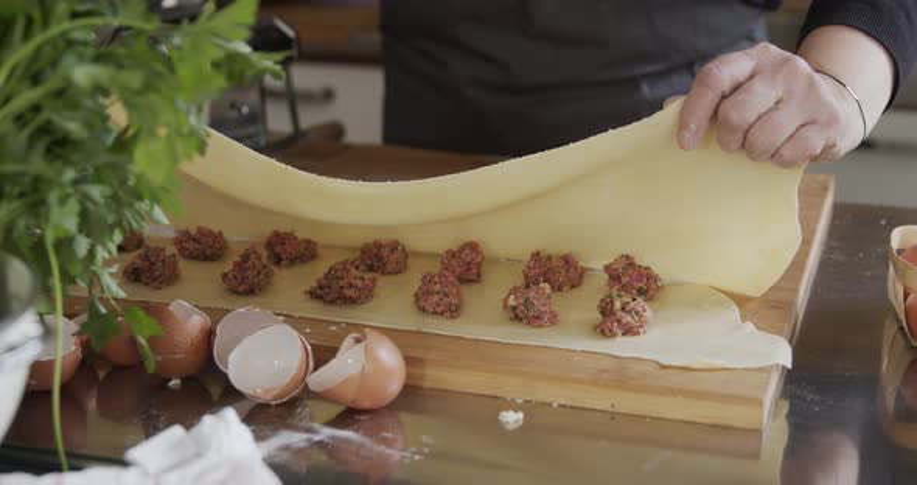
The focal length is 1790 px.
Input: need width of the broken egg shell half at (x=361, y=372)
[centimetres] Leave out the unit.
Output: 4.3
